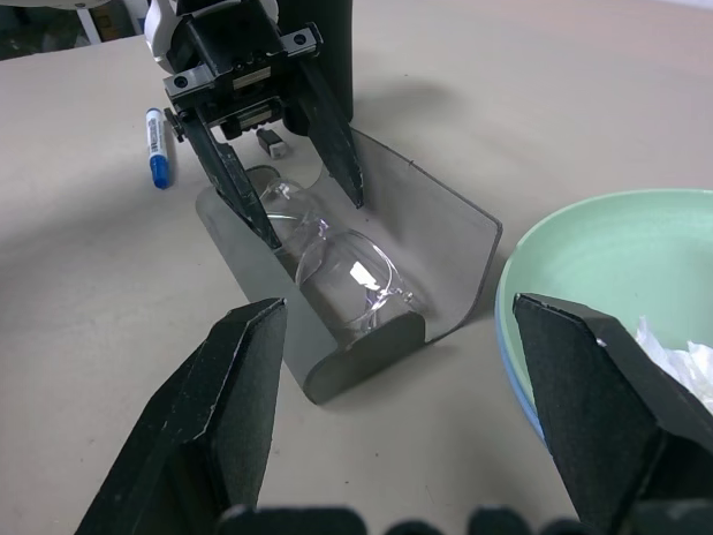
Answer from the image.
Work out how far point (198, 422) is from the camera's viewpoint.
Roughly 6.2 cm from the viewpoint.
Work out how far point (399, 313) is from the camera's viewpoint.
Roughly 20.4 cm from the viewpoint.
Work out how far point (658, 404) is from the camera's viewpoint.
Roughly 6.2 cm from the viewpoint.
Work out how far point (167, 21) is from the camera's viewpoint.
Roughly 19.3 cm from the viewpoint.
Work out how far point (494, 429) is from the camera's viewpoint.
Roughly 16.2 cm from the viewpoint.
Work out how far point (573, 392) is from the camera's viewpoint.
Roughly 7.9 cm from the viewpoint.
